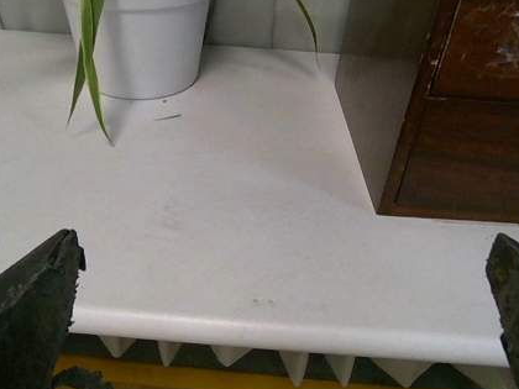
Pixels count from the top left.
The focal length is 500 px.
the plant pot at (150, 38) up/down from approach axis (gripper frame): Down 8.2 cm.
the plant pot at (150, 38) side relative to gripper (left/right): Left.
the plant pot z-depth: 51.2 cm.
